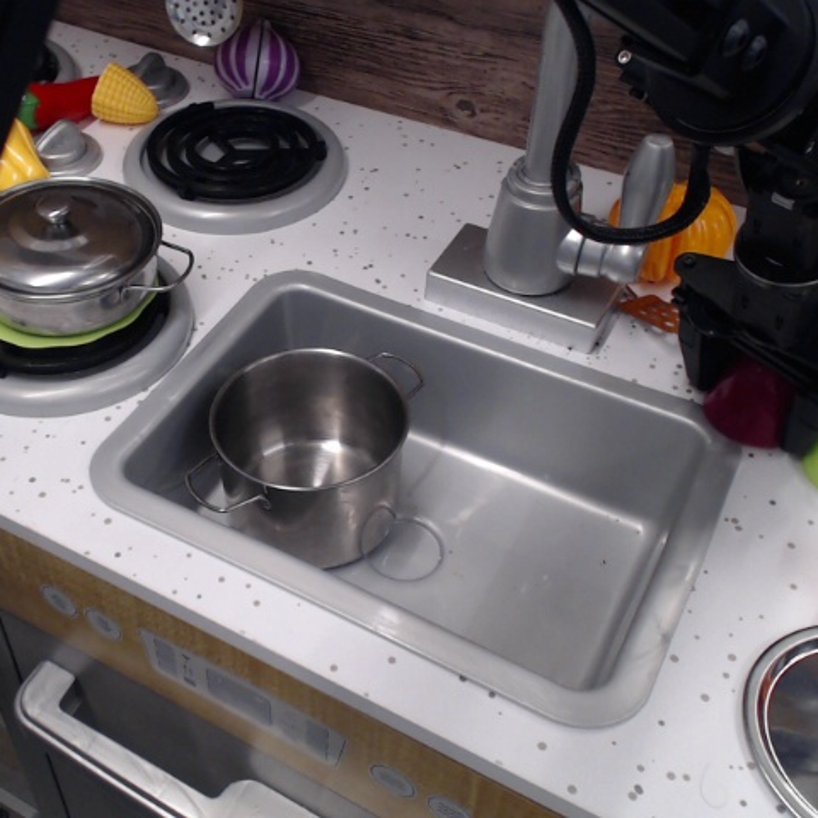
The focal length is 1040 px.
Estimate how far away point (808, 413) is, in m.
0.429
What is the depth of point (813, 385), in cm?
42.7
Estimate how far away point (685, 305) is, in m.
0.462
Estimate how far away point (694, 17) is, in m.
0.245
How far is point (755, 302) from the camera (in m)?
0.418
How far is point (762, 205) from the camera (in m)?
0.379
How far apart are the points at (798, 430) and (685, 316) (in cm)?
6.8
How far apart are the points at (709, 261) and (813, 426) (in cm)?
8.3
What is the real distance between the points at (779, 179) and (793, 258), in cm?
3.3
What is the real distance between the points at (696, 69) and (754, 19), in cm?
1.7
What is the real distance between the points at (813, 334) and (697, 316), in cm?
5.1
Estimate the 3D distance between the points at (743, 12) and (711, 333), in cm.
22.8
